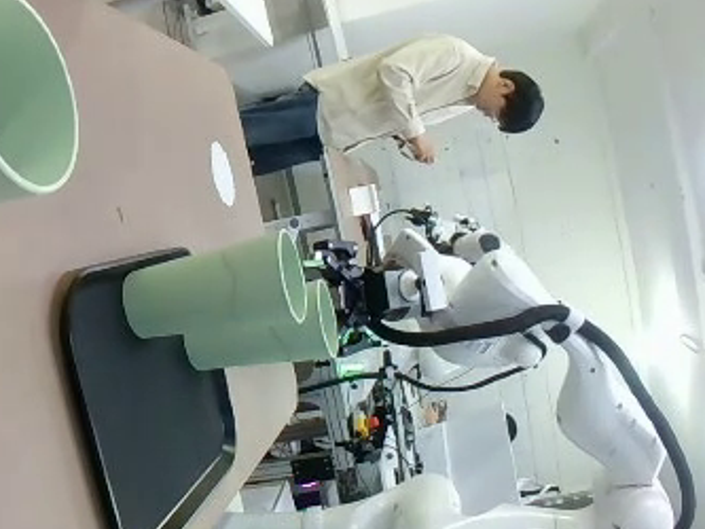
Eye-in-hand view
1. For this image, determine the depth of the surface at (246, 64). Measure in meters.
4.30 metres.
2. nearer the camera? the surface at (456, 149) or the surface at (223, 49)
The surface at (223, 49).
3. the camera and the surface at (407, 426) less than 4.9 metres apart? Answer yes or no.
Yes.
